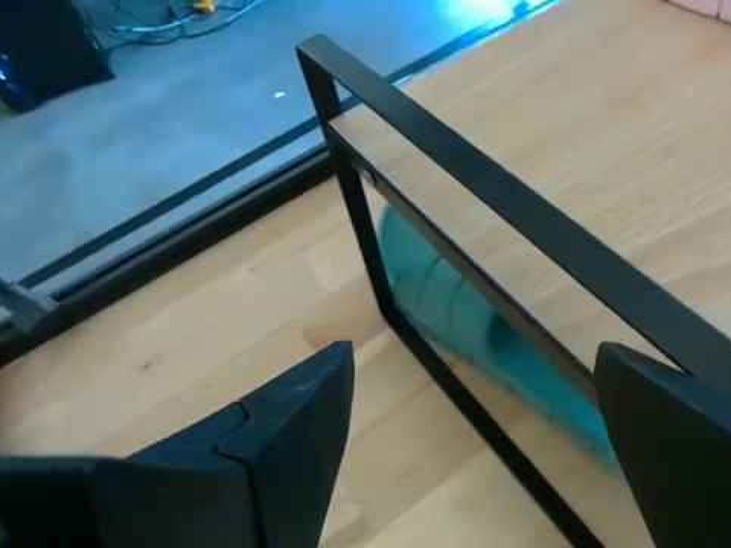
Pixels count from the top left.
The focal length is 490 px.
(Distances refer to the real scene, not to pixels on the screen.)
| dist the spot at pixel 637,79 to the spot at pixel 571,159 | 60 mm. |
| camera-to-spot at pixel 236,375 distance | 329 mm. |
| real distance the spot at pixel 559,413 to the spot at pixel 236,375 | 202 mm. |
| the spot at pixel 637,79 depth from viewpoint | 197 mm. |
